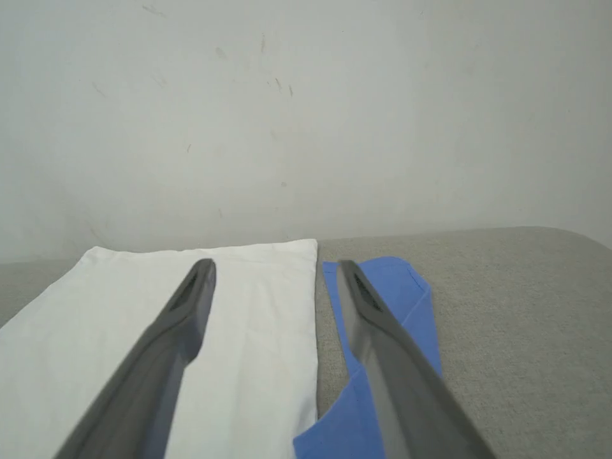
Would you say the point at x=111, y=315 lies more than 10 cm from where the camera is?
yes
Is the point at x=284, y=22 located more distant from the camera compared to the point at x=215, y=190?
no
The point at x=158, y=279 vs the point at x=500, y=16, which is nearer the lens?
the point at x=158, y=279
